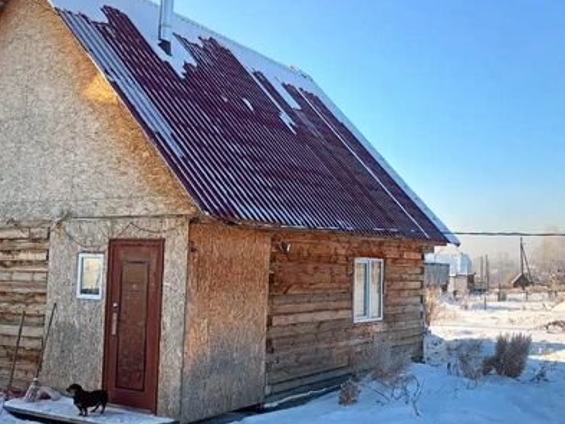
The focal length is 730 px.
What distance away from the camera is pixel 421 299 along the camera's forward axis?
16418mm

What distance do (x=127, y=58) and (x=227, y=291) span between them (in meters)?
4.14

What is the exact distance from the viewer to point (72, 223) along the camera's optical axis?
36.9ft

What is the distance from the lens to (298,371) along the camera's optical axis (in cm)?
1204

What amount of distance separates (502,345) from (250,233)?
19.8ft

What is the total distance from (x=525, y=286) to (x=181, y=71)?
57.0m

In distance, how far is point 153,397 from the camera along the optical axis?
10021 millimetres

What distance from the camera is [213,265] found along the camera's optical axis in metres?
10.2

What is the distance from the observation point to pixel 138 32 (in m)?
13.0

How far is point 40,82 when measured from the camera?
39.0 ft

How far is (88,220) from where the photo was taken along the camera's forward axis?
11.0 metres

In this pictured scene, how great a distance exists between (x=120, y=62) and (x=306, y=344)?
215 inches

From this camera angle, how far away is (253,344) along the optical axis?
1102 centimetres

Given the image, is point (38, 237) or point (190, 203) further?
point (38, 237)

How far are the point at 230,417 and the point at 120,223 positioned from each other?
3.17 m

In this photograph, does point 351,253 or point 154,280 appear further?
point 351,253

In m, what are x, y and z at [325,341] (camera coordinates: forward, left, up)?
(12.77, -0.76, -2.25)

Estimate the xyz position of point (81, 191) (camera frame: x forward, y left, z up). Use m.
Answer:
(11.18, 3.02, 0.31)

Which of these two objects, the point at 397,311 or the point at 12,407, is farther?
the point at 397,311

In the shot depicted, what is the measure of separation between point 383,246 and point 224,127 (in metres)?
4.24

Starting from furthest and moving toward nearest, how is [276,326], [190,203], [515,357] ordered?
[515,357] → [276,326] → [190,203]

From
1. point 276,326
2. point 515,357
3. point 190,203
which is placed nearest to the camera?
point 190,203

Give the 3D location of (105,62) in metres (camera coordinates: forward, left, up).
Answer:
(10.90, 2.61, 2.22)
